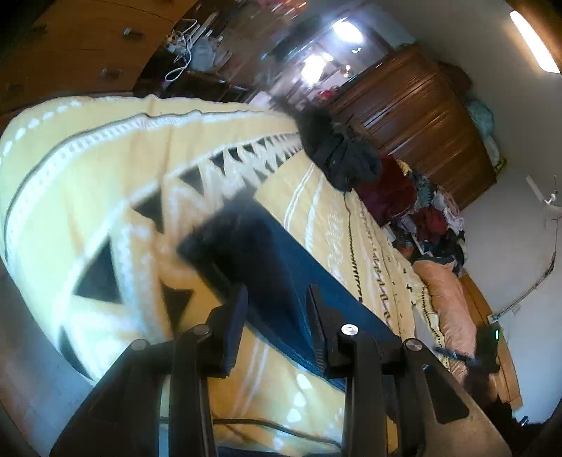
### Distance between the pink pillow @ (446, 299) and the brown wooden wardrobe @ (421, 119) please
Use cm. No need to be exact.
183 cm.

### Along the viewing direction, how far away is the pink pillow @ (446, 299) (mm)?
1135 mm.

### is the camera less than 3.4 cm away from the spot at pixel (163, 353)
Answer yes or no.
No.

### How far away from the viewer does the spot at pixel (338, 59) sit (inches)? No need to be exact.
69 in.

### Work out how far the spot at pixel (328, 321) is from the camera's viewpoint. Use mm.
84 mm.

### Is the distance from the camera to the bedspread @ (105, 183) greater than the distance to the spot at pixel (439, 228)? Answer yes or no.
No.

